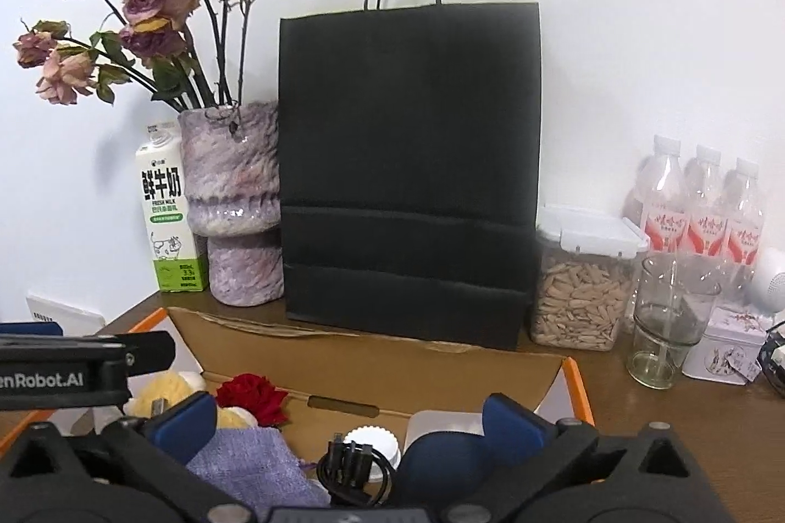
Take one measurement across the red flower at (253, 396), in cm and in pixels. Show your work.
Real size ≈ 4.8 cm
Endpoints: (224, 383), (281, 410)
Size in pixels = √((281 - 224)² + (410 - 383)²) = 63 px
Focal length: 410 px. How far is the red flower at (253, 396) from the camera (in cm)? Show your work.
Depth = focal length · real size / size in pixels = 410 · 4.8 / 63 = 31.2 cm
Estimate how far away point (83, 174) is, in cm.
67.2
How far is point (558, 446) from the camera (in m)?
0.076
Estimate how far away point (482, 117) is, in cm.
31.4
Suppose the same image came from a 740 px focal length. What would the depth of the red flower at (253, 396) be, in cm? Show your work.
Depth = focal length · real size / size in pixels = 740 · 4.8 / 63 = 56.4 cm
